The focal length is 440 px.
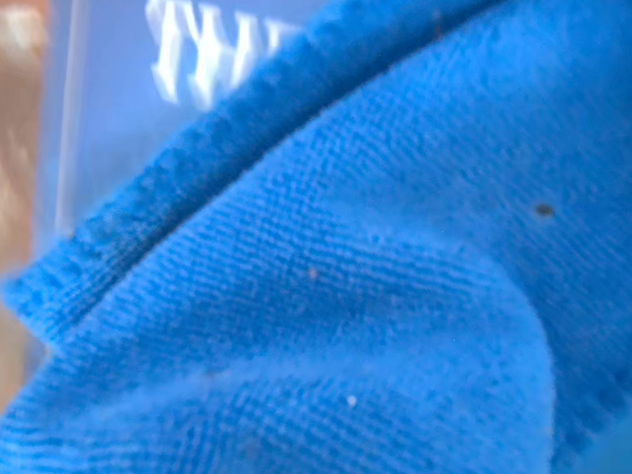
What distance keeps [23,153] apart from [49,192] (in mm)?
11

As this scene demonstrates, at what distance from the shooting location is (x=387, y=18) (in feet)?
0.253

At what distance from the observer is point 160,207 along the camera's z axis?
0.299 feet

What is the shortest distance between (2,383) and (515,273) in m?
0.139

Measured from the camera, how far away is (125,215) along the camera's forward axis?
0.092 metres

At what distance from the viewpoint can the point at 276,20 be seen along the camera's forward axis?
88mm

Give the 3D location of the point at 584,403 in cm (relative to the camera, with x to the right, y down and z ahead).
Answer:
(5.0, 2.9, 7.9)

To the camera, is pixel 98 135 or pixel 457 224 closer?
pixel 457 224

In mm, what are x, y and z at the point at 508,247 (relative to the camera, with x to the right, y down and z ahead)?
(33, 2, 76)

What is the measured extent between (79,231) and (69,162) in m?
0.025

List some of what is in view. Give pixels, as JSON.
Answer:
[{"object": "blue cloth", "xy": [396, 290]}]

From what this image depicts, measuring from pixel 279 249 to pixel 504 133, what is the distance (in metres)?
0.042

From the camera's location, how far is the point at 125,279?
8.2 cm

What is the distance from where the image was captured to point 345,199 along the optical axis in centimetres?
7.6

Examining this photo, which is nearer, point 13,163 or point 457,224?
point 457,224

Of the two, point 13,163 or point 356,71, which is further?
point 13,163

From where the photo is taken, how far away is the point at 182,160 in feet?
0.294

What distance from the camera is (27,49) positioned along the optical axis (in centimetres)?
11.1
